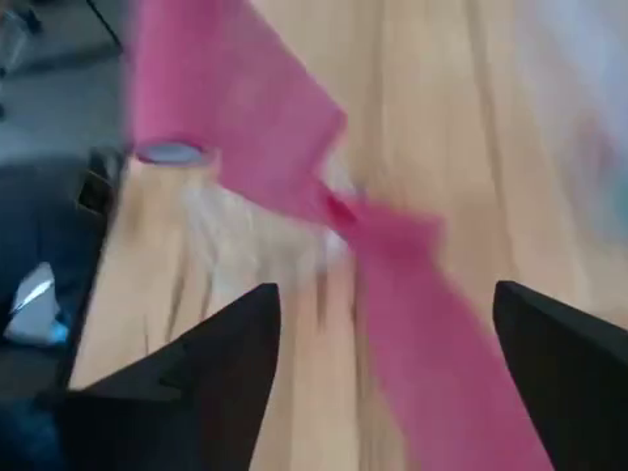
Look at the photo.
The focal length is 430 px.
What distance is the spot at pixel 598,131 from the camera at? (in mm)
It's about 347 millimetres away.
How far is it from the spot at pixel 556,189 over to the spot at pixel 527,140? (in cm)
Looks like 5.5 centimetres.
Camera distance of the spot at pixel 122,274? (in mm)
I'd estimate 448 millimetres.
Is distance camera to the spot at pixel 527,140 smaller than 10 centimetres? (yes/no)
no
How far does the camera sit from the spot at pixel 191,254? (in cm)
Maybe 43.3 centimetres.
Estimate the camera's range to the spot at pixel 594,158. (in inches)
13.3 inches, roughly.
